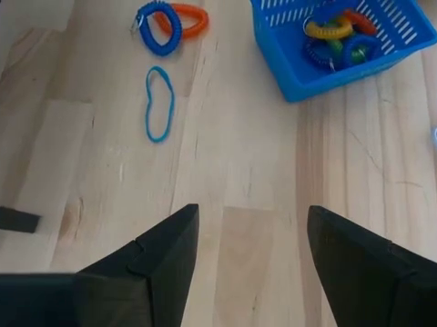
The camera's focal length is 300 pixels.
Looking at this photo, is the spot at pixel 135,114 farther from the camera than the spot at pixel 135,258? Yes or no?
Yes
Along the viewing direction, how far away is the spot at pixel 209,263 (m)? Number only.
0.254
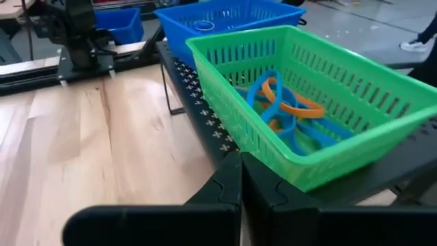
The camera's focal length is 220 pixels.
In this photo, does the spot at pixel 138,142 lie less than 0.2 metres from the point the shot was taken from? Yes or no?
No
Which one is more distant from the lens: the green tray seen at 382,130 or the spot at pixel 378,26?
spot at pixel 378,26
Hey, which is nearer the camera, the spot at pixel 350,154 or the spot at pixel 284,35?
spot at pixel 350,154
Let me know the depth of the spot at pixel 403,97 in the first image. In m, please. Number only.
0.310
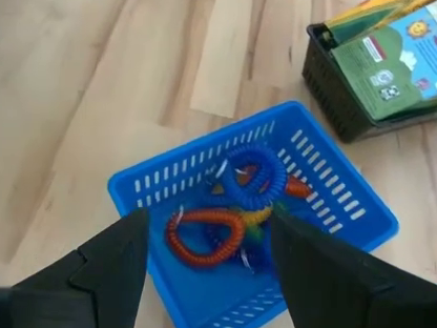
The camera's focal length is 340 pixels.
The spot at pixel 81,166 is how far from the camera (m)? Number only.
0.260
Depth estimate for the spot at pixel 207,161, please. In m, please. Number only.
0.246
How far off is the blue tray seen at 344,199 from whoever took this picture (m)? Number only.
0.249
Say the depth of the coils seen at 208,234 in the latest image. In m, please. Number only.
0.247
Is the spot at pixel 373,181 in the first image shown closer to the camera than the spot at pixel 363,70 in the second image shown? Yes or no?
No
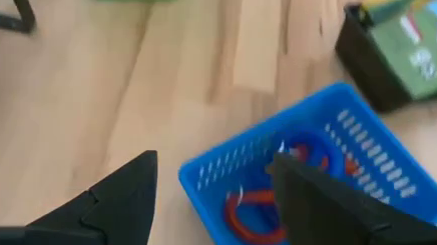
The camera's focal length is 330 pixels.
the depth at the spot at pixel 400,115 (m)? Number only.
0.332
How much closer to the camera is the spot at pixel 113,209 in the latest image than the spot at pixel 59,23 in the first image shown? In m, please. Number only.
0.252
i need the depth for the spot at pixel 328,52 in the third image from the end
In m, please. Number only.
0.196
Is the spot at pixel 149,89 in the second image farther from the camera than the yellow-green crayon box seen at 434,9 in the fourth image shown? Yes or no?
Yes
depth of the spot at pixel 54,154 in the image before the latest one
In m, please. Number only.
0.260
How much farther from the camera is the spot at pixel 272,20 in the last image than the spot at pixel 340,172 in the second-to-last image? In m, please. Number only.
0.113
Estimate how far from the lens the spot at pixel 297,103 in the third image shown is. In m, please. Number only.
0.257
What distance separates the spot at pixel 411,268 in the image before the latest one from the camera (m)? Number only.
0.278
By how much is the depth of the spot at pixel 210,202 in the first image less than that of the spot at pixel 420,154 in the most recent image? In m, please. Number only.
0.047
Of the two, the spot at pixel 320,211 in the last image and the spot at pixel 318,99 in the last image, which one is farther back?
spot at pixel 318,99 in the last image
